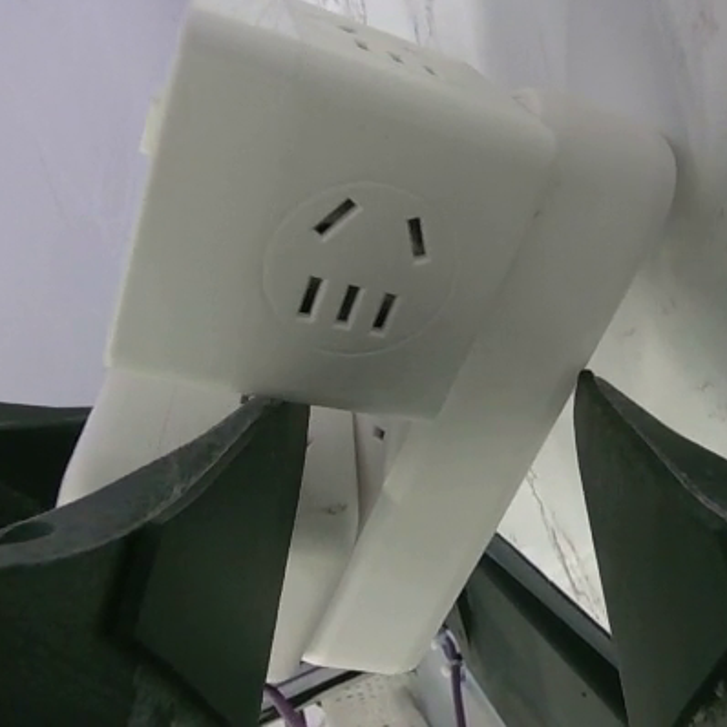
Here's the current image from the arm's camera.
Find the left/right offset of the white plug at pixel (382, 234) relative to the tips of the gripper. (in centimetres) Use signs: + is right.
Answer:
-0.9
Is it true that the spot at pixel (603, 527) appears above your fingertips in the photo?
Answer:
no
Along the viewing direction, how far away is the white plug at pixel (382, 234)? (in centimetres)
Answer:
11.2
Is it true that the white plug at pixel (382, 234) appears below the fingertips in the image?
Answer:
no
